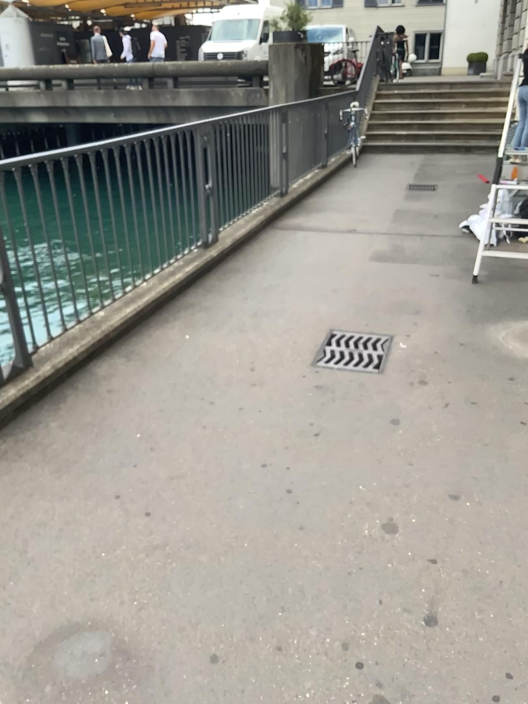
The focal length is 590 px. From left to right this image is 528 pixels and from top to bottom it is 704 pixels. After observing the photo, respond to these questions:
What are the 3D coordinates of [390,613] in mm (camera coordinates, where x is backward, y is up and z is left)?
(-1800, -819, -389)

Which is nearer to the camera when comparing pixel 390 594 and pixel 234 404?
pixel 390 594

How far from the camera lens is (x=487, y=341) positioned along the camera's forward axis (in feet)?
11.9

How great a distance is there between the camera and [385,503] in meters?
2.26

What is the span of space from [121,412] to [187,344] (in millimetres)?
874

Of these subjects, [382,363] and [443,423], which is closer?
[443,423]

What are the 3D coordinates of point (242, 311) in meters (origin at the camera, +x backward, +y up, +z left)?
(-4.20, 0.24, 0.15)

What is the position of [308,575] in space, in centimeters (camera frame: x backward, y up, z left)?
(-195, -76, -15)

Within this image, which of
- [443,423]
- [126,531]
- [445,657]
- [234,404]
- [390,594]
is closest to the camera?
[445,657]

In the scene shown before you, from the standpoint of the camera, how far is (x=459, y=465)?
246 cm

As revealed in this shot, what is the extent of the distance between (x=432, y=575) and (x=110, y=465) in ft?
4.49

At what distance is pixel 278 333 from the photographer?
384 cm

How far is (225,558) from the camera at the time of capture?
2023 mm

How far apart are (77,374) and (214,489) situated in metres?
1.35

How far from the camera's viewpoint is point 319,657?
1.67 meters

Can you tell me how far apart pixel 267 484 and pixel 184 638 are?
769 millimetres

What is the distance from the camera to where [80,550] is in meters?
2.06

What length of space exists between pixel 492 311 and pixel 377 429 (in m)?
1.79

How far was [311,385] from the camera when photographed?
3178mm

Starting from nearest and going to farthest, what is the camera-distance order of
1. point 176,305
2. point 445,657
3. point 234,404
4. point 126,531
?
point 445,657
point 126,531
point 234,404
point 176,305

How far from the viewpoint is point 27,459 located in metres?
2.58

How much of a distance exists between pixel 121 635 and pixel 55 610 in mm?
243

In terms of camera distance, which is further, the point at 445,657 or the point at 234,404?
the point at 234,404
